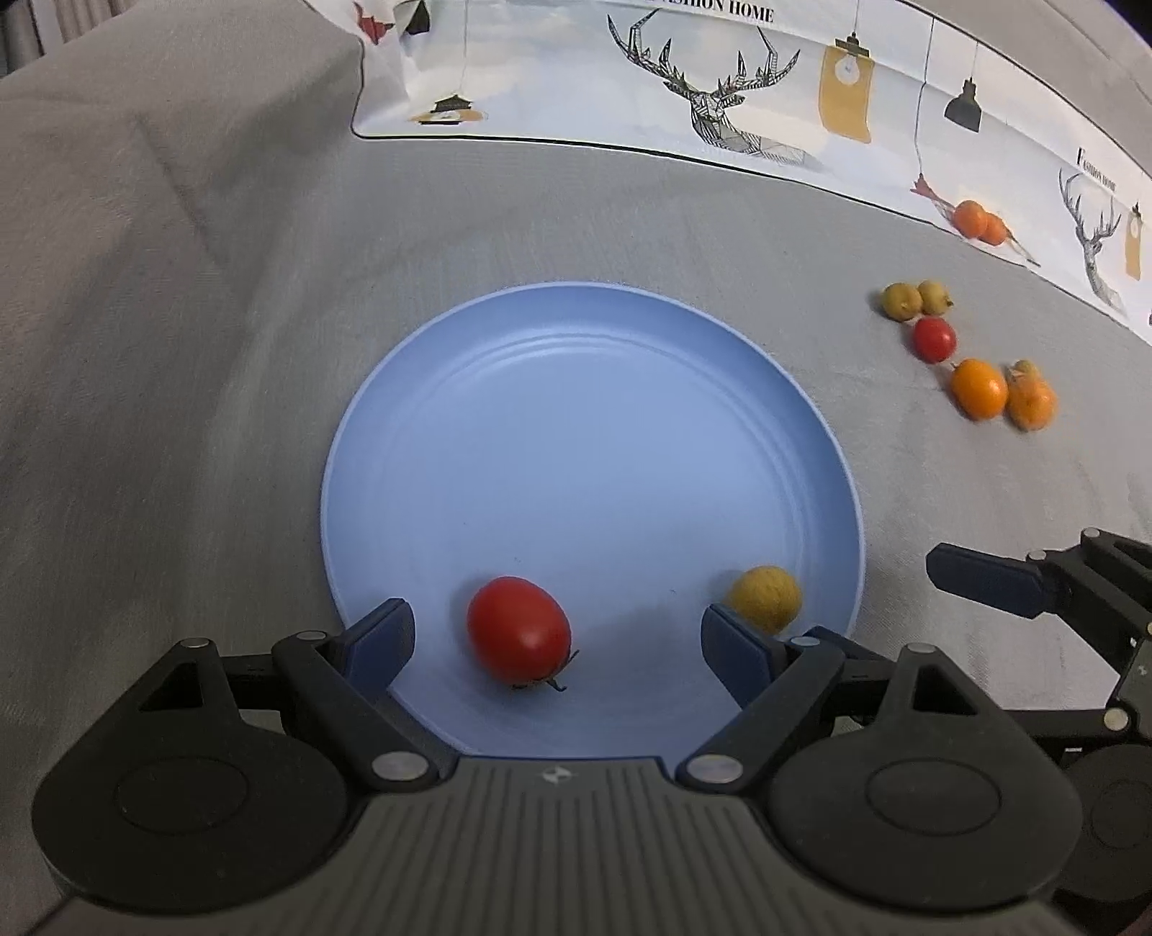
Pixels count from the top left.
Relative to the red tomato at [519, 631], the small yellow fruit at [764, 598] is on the right in the image.
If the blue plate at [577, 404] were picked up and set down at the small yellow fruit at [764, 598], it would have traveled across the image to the right.
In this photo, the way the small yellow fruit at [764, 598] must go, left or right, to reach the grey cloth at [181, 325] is left.
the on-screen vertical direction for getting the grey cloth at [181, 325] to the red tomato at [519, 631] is down
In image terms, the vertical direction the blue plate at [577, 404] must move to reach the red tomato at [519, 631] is down.
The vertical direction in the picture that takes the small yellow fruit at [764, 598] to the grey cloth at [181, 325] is up.
